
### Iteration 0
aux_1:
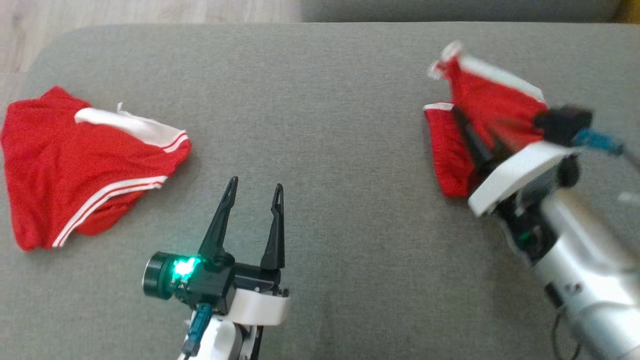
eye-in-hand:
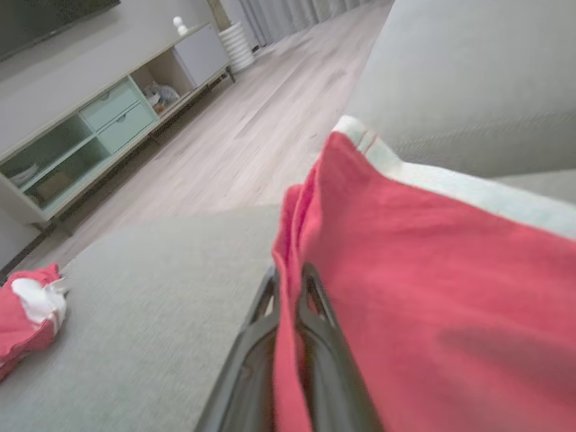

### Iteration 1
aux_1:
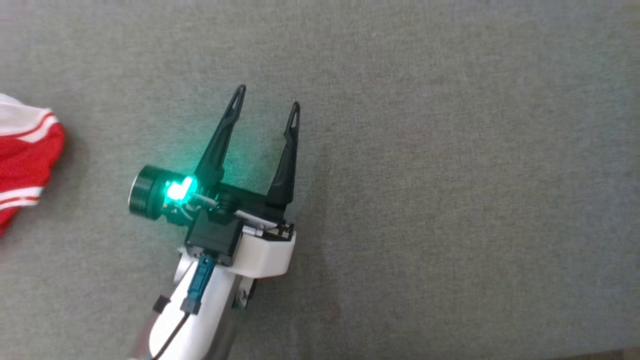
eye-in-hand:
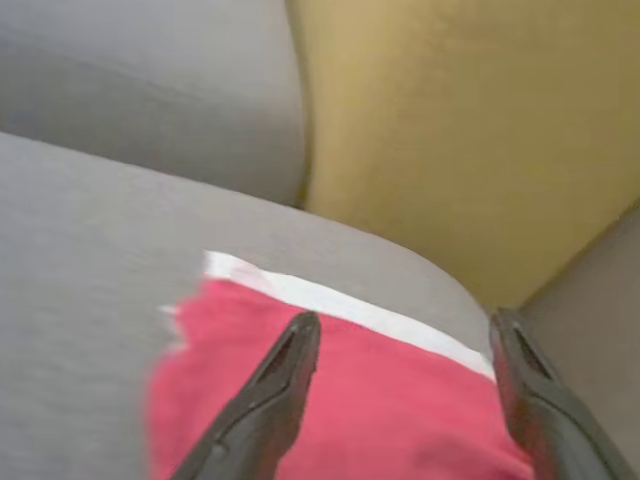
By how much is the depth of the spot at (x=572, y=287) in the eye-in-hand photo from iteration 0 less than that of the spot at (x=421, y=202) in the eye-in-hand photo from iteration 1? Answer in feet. 0.8 ft
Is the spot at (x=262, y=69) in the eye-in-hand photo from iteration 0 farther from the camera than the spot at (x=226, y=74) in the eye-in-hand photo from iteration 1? yep
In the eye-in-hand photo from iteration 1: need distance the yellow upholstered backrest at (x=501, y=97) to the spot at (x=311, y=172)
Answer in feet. 0.7 ft
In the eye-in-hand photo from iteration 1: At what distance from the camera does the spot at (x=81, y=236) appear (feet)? 0.7 ft
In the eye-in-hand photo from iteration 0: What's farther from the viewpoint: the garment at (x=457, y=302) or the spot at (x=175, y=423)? the spot at (x=175, y=423)
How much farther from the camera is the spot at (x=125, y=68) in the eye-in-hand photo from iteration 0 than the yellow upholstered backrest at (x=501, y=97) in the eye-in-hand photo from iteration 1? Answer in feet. 7.1 ft
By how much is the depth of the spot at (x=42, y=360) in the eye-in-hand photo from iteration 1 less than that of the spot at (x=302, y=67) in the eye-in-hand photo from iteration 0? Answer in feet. 7.1 ft
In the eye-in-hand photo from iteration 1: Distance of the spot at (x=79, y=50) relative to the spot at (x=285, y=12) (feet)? 1.2 ft
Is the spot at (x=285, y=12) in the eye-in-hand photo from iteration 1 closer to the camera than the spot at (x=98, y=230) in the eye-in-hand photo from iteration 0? yep
